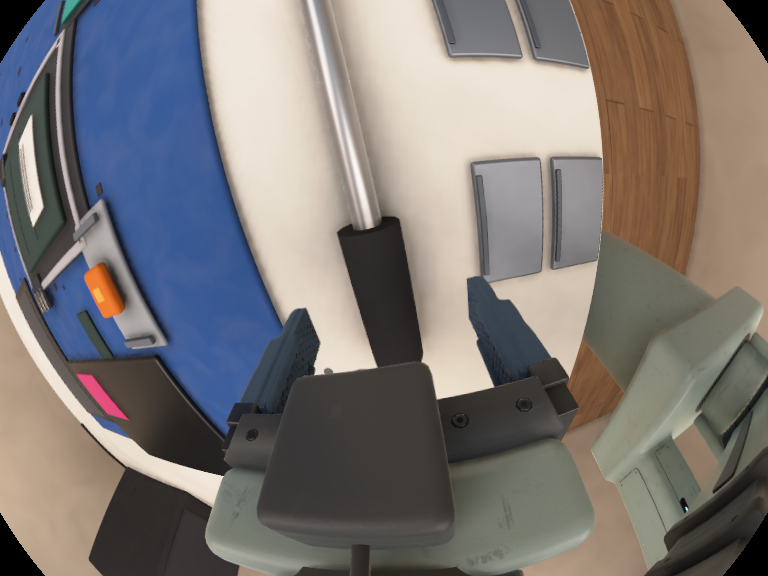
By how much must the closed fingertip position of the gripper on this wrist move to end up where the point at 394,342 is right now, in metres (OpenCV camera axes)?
(0.005, 0.026, 0.040)

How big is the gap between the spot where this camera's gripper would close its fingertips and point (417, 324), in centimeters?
6.0

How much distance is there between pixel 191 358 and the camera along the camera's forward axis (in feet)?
0.825

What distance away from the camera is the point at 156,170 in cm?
15.5

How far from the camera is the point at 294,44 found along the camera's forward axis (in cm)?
12.8

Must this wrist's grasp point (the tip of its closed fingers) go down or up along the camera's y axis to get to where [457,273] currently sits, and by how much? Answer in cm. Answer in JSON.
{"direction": "up", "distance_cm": 2.7}

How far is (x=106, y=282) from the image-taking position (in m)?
0.170

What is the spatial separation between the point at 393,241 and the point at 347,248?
0.097 ft

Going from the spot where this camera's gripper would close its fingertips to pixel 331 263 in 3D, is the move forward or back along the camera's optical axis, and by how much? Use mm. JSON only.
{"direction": "forward", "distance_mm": 53}

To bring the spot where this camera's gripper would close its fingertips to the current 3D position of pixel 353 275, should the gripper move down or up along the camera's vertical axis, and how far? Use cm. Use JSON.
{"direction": "up", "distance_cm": 2.3}

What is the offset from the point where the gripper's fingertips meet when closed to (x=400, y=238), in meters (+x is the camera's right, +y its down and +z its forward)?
(0.008, -0.047, 0.017)

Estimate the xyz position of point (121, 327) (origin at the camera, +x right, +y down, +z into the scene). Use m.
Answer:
(-0.331, 0.050, 0.220)

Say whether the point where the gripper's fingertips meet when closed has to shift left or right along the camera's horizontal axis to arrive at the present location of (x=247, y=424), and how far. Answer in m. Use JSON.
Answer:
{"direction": "left", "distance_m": 0.046}

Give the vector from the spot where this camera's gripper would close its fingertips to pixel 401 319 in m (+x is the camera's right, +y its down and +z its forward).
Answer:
(0.010, 0.008, 0.033)

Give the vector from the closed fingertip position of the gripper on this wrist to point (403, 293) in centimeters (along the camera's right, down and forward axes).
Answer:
(1.1, -1.1, 2.8)

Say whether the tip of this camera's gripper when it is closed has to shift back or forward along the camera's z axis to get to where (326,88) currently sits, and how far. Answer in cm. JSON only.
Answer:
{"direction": "back", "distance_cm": 3.0}

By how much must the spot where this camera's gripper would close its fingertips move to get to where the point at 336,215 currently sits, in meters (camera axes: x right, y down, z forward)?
(-0.038, -0.069, 0.035)

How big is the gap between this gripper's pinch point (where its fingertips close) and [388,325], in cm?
3.4

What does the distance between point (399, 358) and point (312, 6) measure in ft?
0.860
